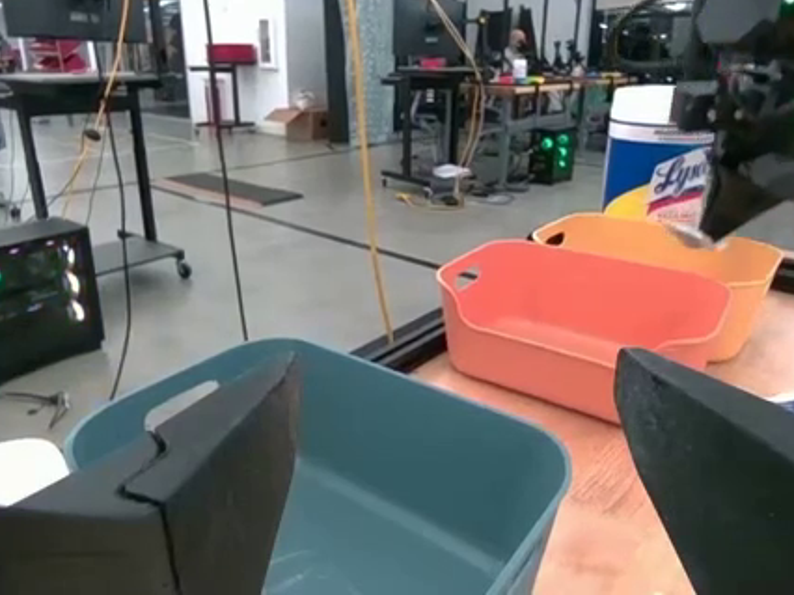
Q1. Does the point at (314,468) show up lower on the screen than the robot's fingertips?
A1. yes

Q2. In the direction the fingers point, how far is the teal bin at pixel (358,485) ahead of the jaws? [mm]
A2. 187 millimetres

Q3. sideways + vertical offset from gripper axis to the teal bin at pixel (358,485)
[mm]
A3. 34 millimetres to the left; 182 millimetres down

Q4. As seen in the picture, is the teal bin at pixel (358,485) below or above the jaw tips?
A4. below

